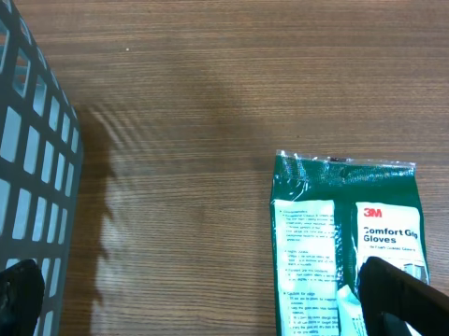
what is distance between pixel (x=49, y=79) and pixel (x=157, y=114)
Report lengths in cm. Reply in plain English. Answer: Roughly 12.6 centimeters in a straight line.
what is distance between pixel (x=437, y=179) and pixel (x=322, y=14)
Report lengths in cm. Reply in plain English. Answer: Roughly 21.7 centimeters in a straight line.
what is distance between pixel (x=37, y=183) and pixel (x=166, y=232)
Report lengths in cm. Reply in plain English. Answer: Roughly 12.6 centimeters in a straight line.
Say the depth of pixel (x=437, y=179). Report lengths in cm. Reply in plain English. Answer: That's 30.6 centimeters.
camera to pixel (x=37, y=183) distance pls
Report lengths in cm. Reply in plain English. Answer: Its depth is about 17.6 centimeters.
